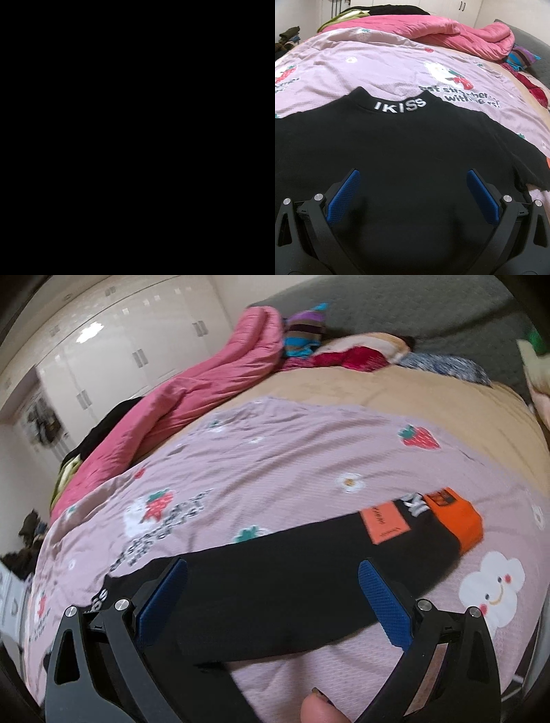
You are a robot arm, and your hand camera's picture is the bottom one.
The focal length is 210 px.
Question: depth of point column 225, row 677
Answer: 13.0 centimeters

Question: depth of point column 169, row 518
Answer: 32.9 centimeters

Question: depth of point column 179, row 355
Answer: 184.1 centimeters

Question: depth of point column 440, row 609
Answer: 11.3 centimeters

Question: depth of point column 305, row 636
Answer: 14.0 centimeters

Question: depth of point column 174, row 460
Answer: 50.8 centimeters

